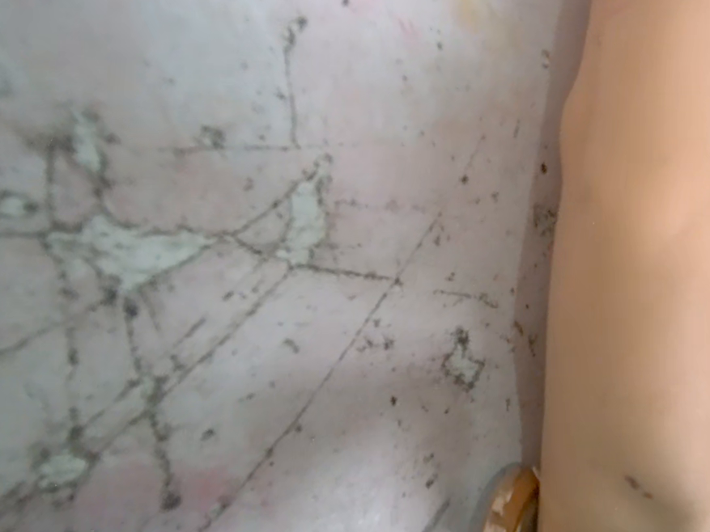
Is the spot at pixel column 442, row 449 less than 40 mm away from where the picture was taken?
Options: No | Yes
No

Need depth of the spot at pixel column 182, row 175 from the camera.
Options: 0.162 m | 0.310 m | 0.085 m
0.085 m

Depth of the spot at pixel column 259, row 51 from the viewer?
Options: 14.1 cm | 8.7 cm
8.7 cm

